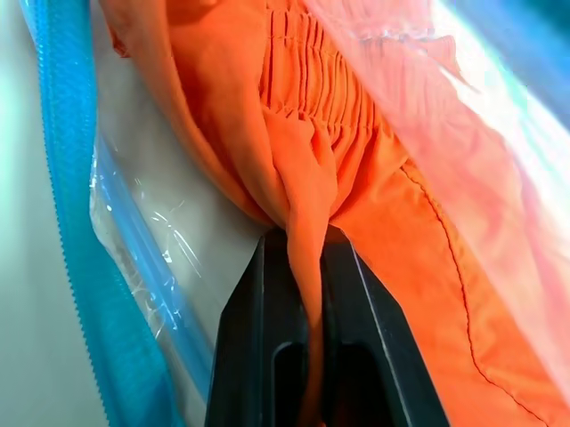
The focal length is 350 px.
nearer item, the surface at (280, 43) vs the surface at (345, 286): The surface at (345, 286)
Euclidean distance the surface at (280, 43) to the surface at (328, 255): 0.07 m
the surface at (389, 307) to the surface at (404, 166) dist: 0.07 m
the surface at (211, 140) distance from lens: 0.08 m
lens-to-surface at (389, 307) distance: 0.06 m
